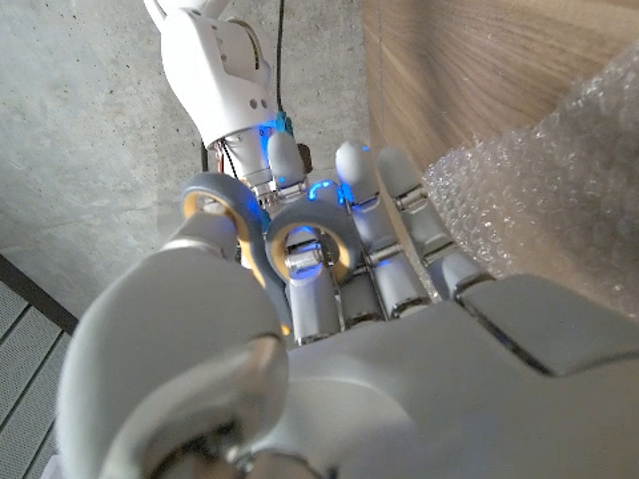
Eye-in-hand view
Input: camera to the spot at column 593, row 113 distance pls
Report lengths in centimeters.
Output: 14.9 cm or so.
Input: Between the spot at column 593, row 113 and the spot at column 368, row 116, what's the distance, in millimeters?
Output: I'd say 814 mm.
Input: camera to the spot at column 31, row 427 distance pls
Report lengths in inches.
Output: Close to 45.4 in.
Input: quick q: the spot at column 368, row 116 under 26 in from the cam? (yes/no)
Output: no
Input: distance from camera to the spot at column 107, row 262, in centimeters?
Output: Roughly 121.5 cm.
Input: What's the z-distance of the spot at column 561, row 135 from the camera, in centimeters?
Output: Looks like 17.1 cm.
